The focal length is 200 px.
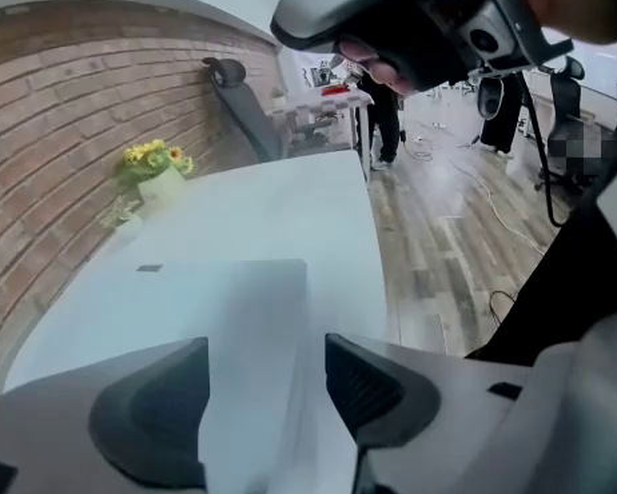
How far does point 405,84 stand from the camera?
0.11m

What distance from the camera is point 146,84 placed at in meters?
0.42

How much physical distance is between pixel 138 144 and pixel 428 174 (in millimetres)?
2153

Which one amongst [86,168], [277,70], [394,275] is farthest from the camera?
[277,70]

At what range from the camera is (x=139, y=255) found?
29.3 centimetres

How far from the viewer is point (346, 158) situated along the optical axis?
1.388 feet

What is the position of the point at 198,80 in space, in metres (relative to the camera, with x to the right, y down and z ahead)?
(-0.475, -0.778, 0.668)

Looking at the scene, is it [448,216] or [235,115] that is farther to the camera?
[448,216]

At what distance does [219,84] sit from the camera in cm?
69.7

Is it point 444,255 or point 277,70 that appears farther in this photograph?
point 277,70

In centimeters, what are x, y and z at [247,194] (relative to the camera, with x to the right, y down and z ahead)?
(-11.8, -10.5, 37.6)

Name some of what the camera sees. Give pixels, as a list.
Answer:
- folder (254,297)

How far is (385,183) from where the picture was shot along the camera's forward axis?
1700 mm

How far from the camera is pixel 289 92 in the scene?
6.857ft

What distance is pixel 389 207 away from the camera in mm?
1463

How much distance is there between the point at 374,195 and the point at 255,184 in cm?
138.6

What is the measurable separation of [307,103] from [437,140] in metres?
2.17

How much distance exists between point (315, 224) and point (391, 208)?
52.56 inches
